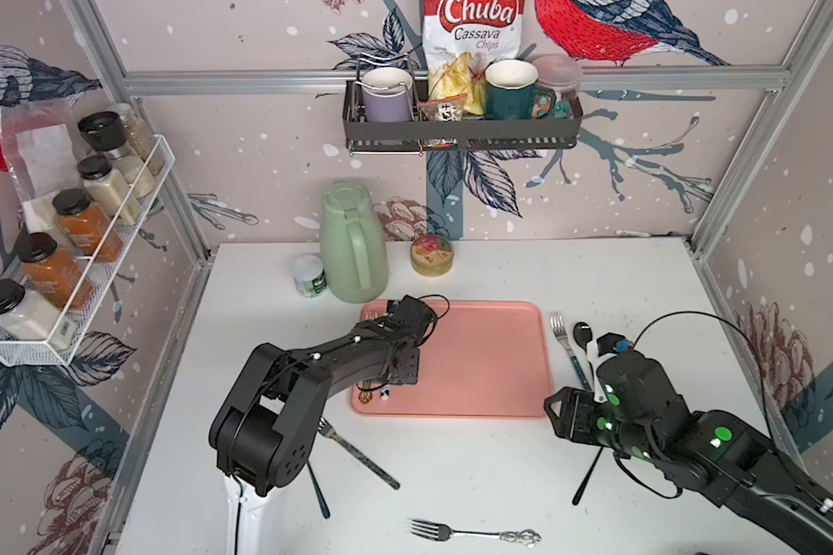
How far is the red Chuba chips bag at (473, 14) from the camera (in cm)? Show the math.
Endpoints: (421, 14), (525, 14)
True size ≈ 17.2 cm
Size in pixels = 525 - 421 = 104 px
Focal length ≈ 520 px
Depth = focal length · true size / size in pixels = 520 · 17.2 / 104 = 86.0 cm
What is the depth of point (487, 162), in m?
1.151
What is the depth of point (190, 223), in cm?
120.5
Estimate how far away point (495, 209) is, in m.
1.240
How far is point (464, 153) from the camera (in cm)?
113.5
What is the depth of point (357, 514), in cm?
84.8
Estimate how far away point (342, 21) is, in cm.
90.1
